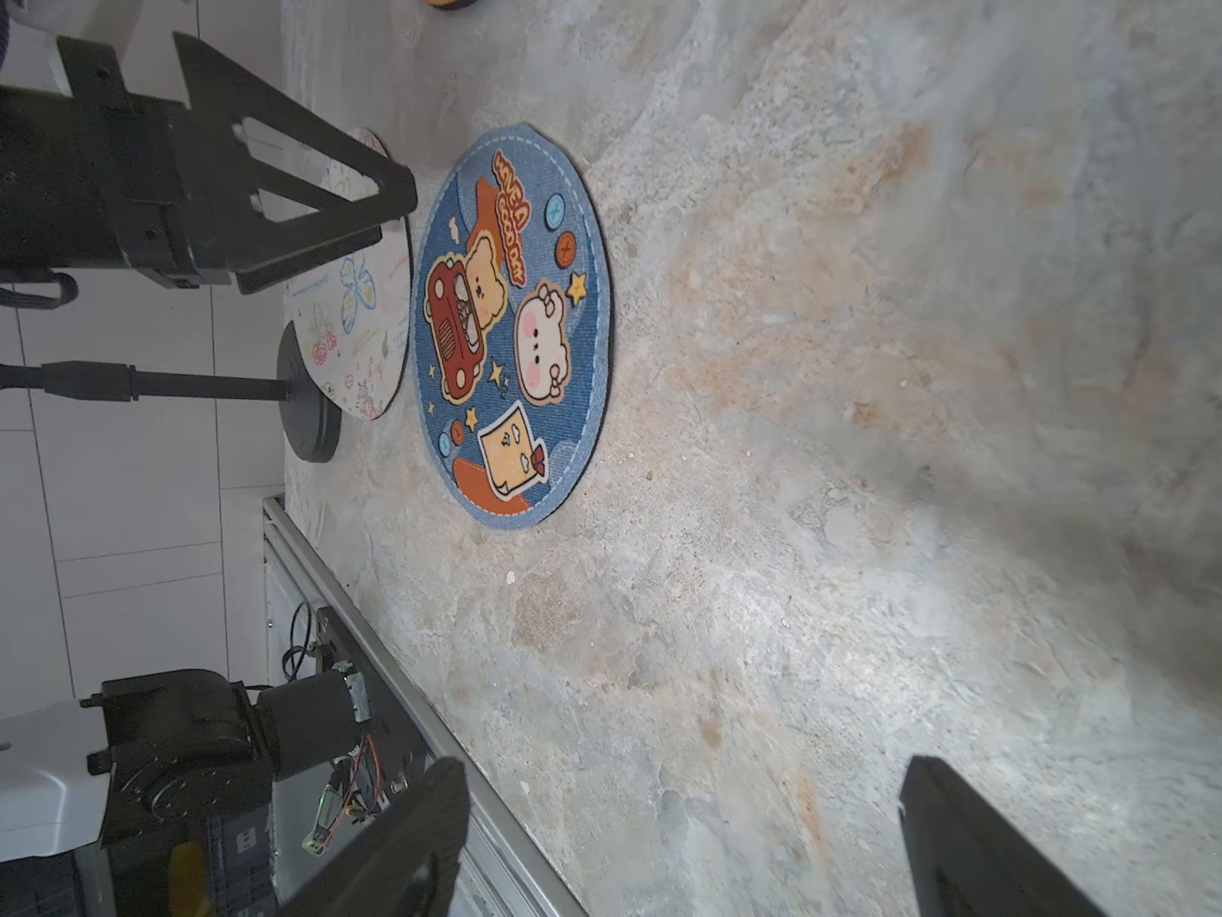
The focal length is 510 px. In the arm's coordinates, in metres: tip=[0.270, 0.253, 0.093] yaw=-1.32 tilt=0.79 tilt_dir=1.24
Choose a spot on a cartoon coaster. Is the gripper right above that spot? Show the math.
Cartoon coaster: pixel (509, 319)
Going straight down, the gripper lands at: (860, 643)
Offset right in the picture ≈ -0.181 m
Offset up in the picture ≈ 0.113 m
Picture right, in the arm's axes = (cos(yaw), sin(yaw)) = (cos(-1.32), sin(-1.32)) = (0.248, -0.969)
Picture up, in the arm's axes = (-sin(yaw), cos(yaw)) = (0.969, 0.248)
Move = offset right × picture right + offset up × picture up = -0.181 × (0.248, -0.969) + 0.113 × (0.969, 0.248) = (0.065, 0.203) m
New position = tip + move = (0.270, 0.253) + (0.065, 0.203) = (0.335, 0.456) m
Length of the move = √(0.065² + 0.203²) = 0.213 m
Lined up (within 0.02 m)? 0.213 ≥ 0.02, so no
